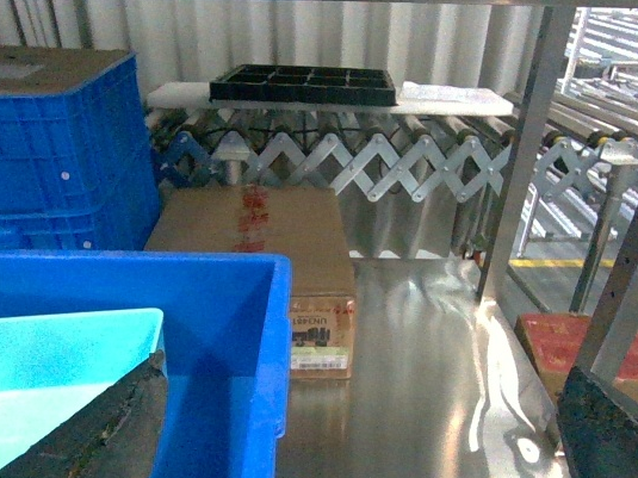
Input: How much further from the lens than the surface at (49, 178) is the surface at (487, 306)? Measure in inches.
Output: 15.7
Input: Is the distance from the camera to the surface at (307, 68) smaller than the distance from the camera to the surface at (578, 153)?
Output: No
Input: Need depth of the surface at (218, 184) from the camera. Measure in inches.
Output: 46.6
Input: Need depth of the surface at (485, 460) from the camera. Measure in inches.
Output: 28.4
Input: what is distance of the surface at (224, 165) to the camera
Measure in inches.
Output: 45.7
